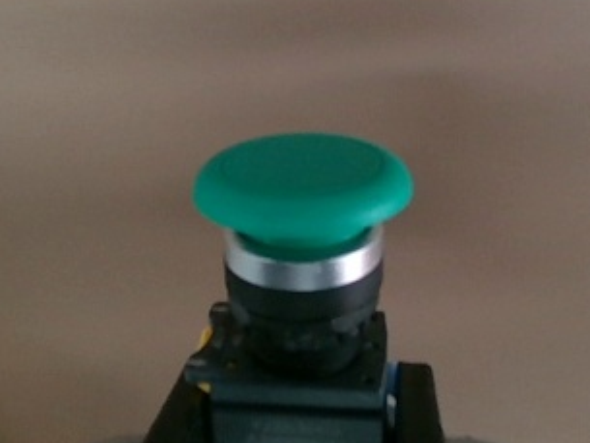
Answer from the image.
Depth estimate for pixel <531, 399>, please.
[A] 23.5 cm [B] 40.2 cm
[B] 40.2 cm
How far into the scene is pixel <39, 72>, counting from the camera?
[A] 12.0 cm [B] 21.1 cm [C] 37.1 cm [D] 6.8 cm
[C] 37.1 cm
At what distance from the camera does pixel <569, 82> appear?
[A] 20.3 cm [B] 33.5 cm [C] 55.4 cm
[B] 33.5 cm
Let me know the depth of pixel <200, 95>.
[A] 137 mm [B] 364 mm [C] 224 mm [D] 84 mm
[B] 364 mm
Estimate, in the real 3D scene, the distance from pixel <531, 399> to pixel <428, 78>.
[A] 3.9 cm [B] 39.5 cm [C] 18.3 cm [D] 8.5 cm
[C] 18.3 cm
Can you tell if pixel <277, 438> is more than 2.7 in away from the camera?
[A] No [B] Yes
[B] Yes
